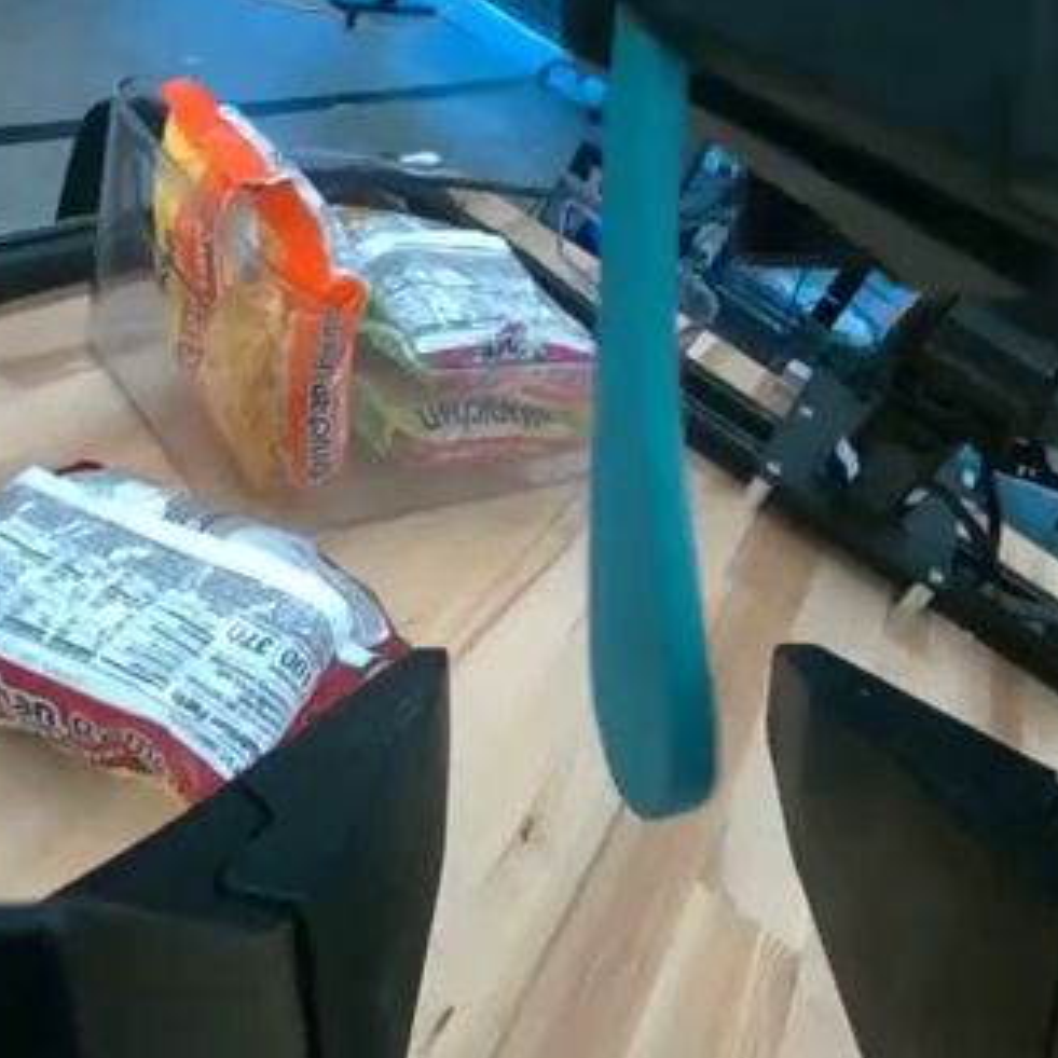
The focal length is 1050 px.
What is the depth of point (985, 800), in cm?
7.1
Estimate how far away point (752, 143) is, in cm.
10.8
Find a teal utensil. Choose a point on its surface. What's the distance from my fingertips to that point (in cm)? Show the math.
Where the fingertips would meet: at (628, 695), depth: about 11.0 cm
Teal utensil: at (642, 406), depth: about 10.1 cm
Forward = object depth - fingertip depth = 10.1 - 11.0 = -0.9 cm
Right of the fingertips: about 0.1 cm
Down from the fingertips: about -2.9 cm
Straight-line distance = sqrt(forward^2 + right^2 + down^2) = sqrt((-0.9)^2 + 0.1^2 + (-2.9)^2) = 3.0 cm
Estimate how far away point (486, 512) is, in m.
0.476
